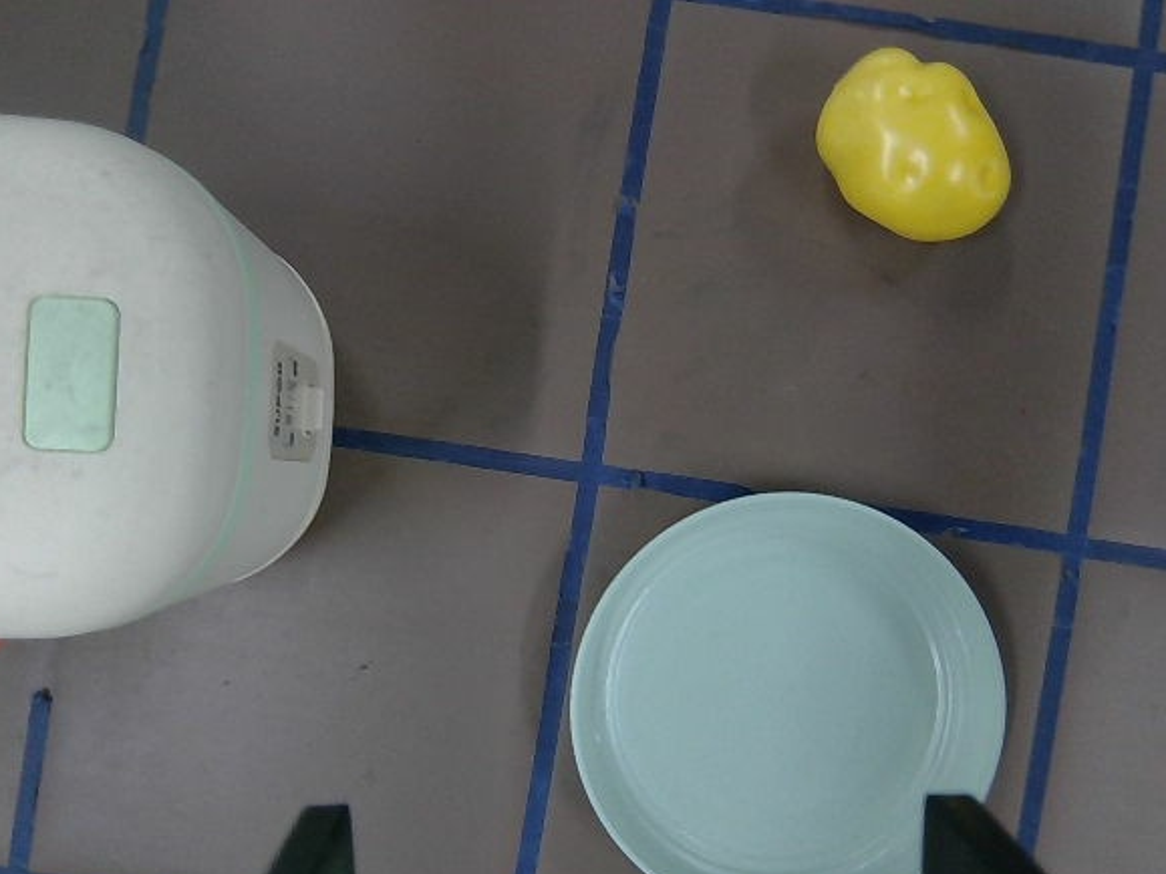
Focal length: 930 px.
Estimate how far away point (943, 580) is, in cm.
43.7
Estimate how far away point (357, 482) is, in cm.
45.8
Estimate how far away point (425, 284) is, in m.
0.46
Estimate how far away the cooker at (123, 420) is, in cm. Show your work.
Real size ≈ 14.9 cm
Edge pixels: (123, 137), (123, 621)
Size in pixels = 621 − 137 = 484 px
Depth = focal length × real size / size in pixels = 930 × 14.9 / 484 = 28.6 cm
